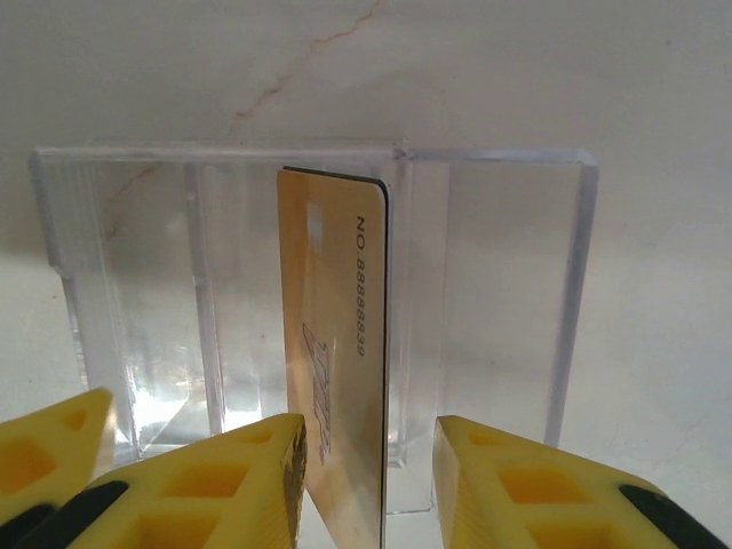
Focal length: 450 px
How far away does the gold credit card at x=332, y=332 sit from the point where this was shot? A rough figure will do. 93 mm
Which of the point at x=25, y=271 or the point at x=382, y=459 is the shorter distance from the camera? the point at x=382, y=459
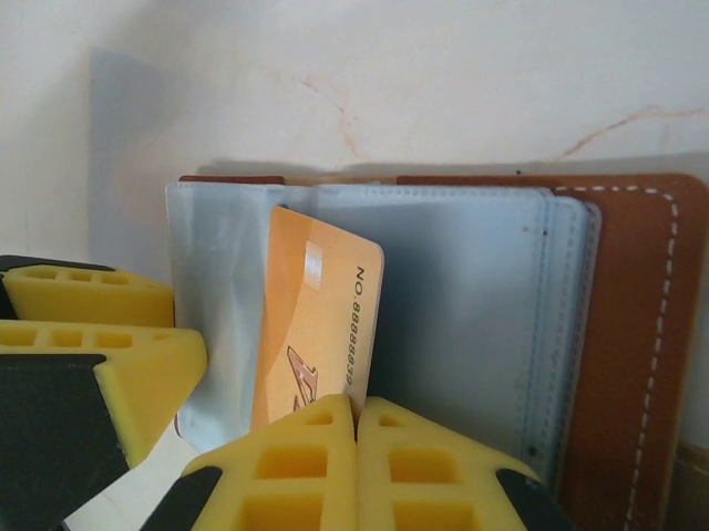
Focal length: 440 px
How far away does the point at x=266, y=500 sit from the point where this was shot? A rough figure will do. 58 mm
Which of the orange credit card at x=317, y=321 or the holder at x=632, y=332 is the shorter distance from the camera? the holder
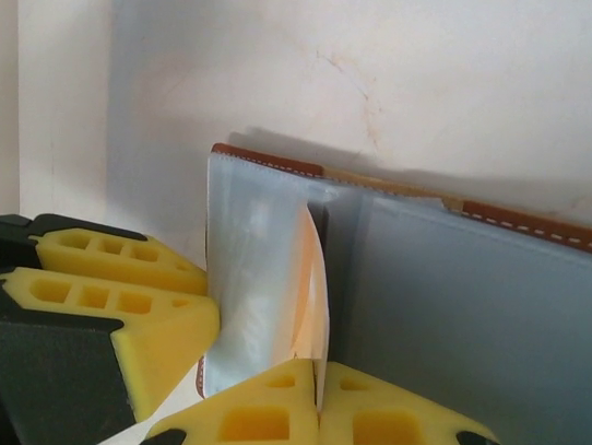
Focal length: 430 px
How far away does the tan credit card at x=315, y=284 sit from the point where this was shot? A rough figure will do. 103 mm
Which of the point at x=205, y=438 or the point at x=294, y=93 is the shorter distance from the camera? the point at x=205, y=438
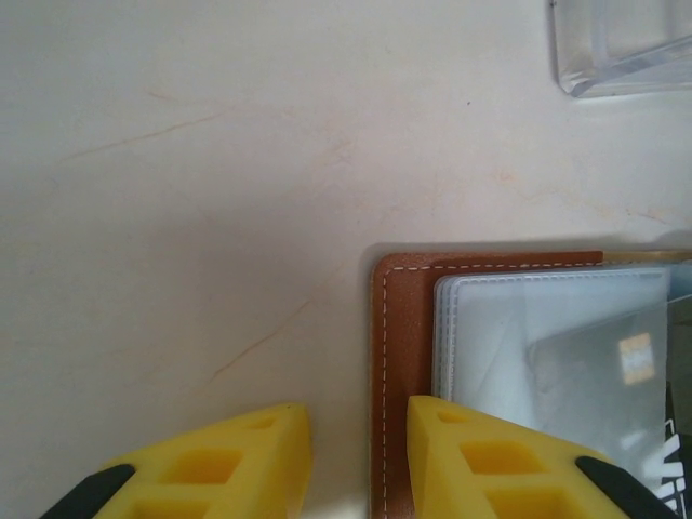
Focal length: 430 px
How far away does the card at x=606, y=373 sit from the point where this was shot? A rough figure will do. 99 mm
